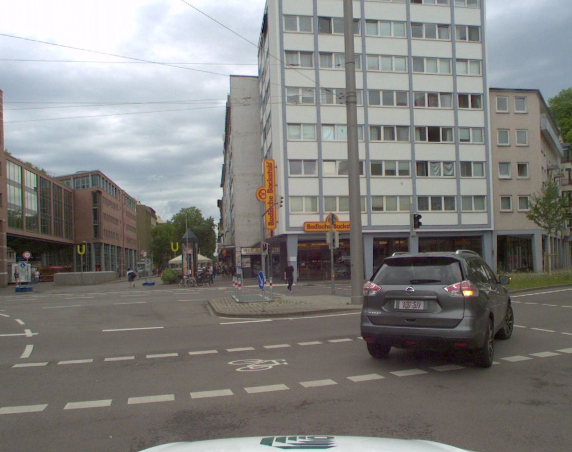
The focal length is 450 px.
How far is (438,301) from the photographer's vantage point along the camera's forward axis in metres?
5.87

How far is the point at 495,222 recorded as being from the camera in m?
38.0

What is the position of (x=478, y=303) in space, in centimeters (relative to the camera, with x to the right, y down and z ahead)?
(259, 103, 596)

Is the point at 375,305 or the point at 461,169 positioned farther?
the point at 461,169

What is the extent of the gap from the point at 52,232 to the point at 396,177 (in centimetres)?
6216

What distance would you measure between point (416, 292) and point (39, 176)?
78298mm

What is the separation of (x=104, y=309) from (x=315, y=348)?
12255 mm

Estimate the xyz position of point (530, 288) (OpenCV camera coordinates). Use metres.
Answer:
(10.50, 2.65, 19.06)

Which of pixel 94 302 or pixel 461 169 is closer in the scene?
pixel 94 302

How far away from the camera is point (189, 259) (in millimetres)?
40163

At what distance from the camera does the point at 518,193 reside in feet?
127

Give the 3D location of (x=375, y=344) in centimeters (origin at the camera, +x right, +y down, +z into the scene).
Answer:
(131, 172, 646)

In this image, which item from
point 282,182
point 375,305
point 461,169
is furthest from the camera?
point 461,169

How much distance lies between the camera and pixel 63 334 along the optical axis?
1063 cm

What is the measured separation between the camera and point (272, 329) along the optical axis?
1061 centimetres

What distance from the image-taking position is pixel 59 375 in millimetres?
6392

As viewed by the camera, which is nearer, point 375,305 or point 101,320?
point 375,305

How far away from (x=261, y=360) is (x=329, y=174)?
2981 cm

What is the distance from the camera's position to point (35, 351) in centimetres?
831

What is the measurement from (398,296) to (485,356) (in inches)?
57.8

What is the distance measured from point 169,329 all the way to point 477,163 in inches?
1332

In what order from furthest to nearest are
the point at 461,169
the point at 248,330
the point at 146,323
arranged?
the point at 461,169, the point at 146,323, the point at 248,330

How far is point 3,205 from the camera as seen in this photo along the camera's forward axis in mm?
47052
